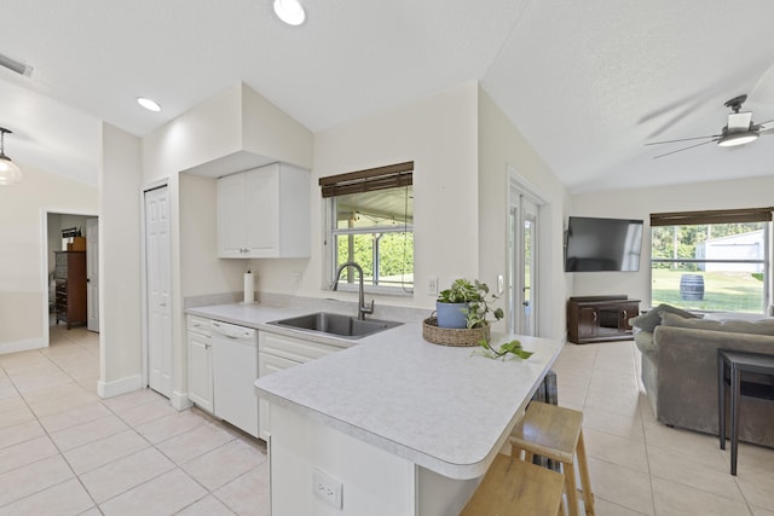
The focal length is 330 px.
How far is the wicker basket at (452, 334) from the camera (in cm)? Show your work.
Opposite edges: (421, 326), (489, 338)
Physical size ≈ 33.2 cm
Apparent size = sqrt((489 - 421)^2 + (338 - 326)^2) = 69 px
Depth = focal length * physical size / apparent size = 330 * 33.2 / 69 = 158.8 cm
